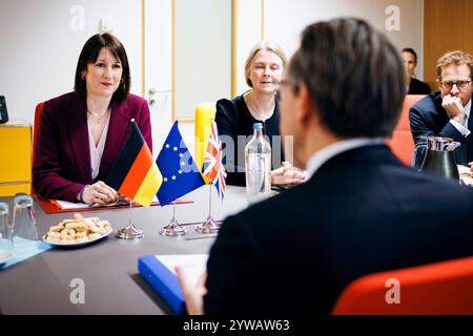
Question: Quick question, how long is the drinking glass at <24, 218>?
1: 7 cm
2: 13 cm
Answer: 2

Question: Looking at this photo, what's the depth of the blue folder at <162, 281>?
1: 108 cm
2: 743 cm
3: 206 cm
4: 391 cm
Answer: 3

Question: How long is the bowl of crackers at <78, 231> physically?
1: 33 cm
2: 55 cm
3: 20 cm
Answer: 3

Question: gripper aperture needed for the drinking glass at <24, 218>?
1: 6 cm
2: 3 cm
Answer: 1

Question: the depth at the drinking glass at <24, 218>?
1: 246 cm
2: 118 cm
Answer: 1

